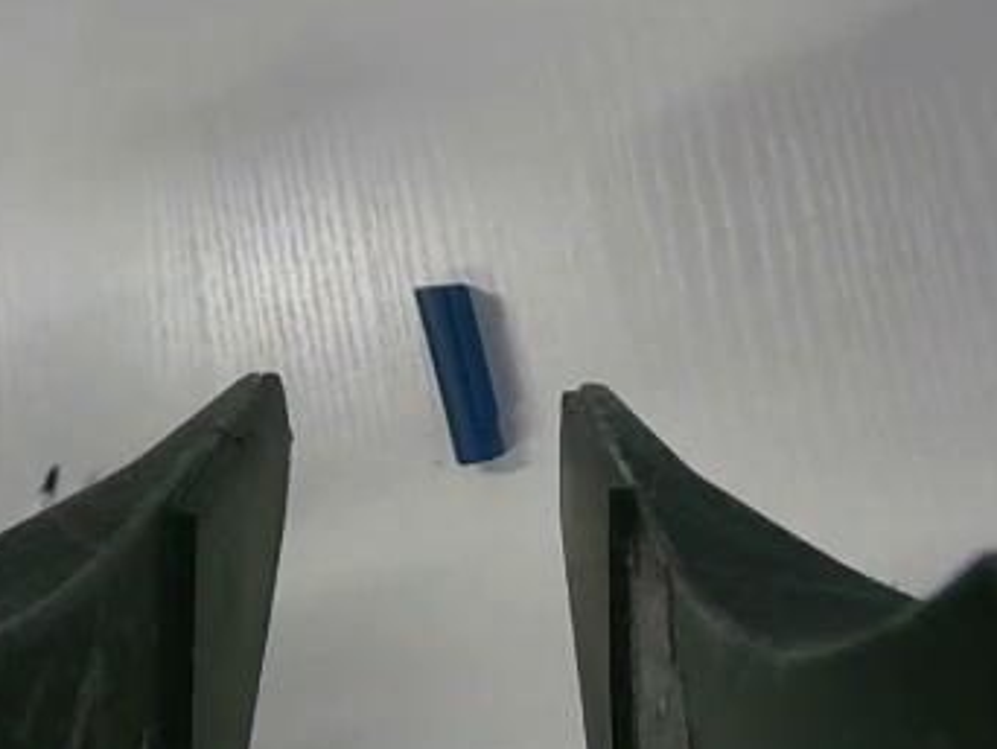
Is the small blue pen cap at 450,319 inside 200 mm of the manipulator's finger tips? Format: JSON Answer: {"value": true}
